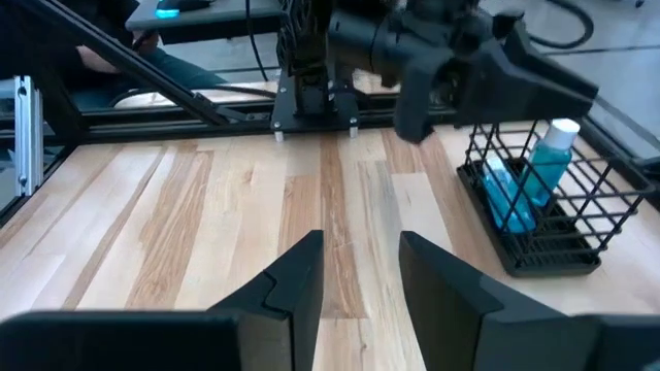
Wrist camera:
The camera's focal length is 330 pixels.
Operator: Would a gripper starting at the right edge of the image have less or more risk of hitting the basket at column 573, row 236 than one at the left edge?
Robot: More
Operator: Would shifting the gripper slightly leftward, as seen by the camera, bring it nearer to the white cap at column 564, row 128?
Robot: No
